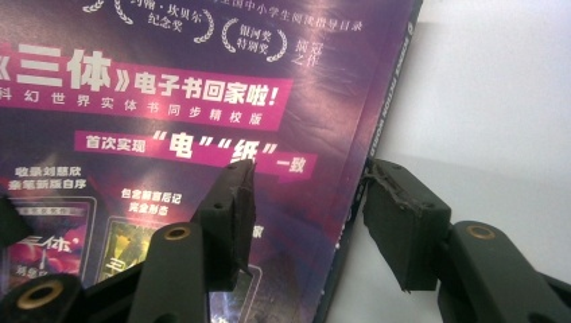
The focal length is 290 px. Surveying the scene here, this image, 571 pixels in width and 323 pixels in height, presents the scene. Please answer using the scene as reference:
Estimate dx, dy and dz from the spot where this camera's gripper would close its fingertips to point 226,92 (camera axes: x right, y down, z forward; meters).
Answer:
(-0.033, -0.036, 0.010)

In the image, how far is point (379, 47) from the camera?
97 millimetres

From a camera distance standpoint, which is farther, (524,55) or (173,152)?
(173,152)

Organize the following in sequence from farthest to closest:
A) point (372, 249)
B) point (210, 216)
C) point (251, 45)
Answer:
1. point (251, 45)
2. point (372, 249)
3. point (210, 216)

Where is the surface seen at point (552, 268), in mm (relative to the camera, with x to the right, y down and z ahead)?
(72, 29, 78)

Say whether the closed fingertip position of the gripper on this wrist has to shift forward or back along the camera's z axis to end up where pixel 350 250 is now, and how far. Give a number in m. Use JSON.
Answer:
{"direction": "back", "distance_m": 0.021}

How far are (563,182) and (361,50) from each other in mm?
71

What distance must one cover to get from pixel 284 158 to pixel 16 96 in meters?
0.131

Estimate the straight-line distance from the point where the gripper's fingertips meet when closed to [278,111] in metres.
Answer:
0.029

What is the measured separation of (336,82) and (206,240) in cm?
6.6

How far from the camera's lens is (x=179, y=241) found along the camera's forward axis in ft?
0.206

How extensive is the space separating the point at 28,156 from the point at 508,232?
0.646ft

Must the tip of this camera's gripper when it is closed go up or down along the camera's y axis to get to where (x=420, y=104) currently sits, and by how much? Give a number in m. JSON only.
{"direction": "up", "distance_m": 0.028}

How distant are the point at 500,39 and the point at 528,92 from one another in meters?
0.023

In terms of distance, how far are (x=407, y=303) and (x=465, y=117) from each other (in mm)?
66

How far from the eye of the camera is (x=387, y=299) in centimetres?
9.7

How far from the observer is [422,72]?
113 mm

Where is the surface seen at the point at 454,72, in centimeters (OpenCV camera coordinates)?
(6.2, -3.3, 10.7)

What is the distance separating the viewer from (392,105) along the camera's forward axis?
11.5cm

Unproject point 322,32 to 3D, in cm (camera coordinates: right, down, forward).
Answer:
(1.4, -4.7, 10.7)

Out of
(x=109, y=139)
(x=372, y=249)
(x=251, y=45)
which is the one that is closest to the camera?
(x=372, y=249)

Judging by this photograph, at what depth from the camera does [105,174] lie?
142 millimetres

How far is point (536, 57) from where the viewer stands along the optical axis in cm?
9.5

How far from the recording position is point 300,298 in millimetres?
91

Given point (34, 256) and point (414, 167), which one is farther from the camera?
point (34, 256)

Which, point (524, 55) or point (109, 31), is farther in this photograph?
point (109, 31)

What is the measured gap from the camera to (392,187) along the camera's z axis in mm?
77
